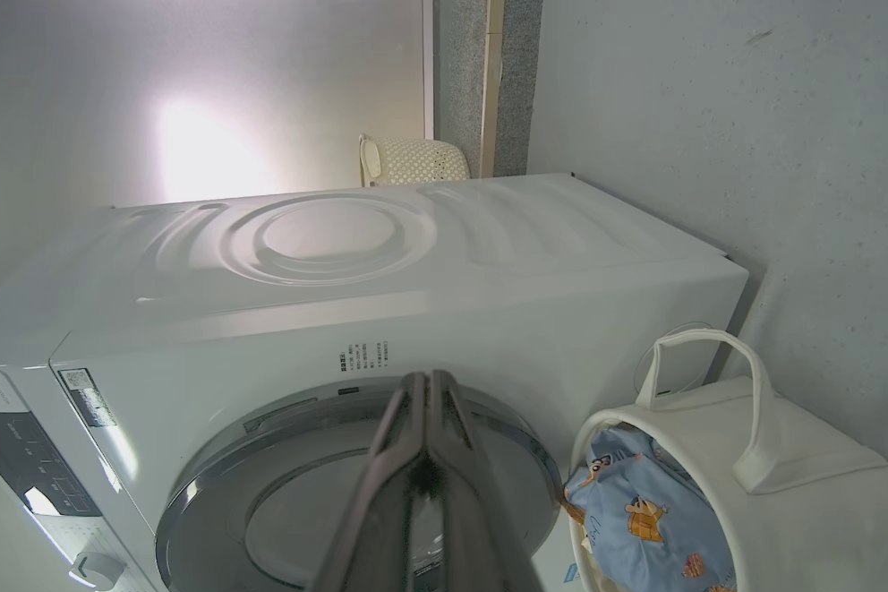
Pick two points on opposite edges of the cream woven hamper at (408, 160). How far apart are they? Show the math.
True size: about 26.1 cm
Opposite edges: (360, 160), (465, 160)
Size in pixels = 465 - 360 = 105 px
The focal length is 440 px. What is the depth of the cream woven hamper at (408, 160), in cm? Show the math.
Distance = focal length * true size / size in pixels = 440 * 26.1 / 105 = 109.4 cm
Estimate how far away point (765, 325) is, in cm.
50.7
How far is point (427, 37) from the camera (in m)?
1.187
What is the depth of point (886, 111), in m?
0.363
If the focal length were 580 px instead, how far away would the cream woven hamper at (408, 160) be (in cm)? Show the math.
Distance = focal length * true size / size in pixels = 580 * 26.1 / 105 = 144.2 cm
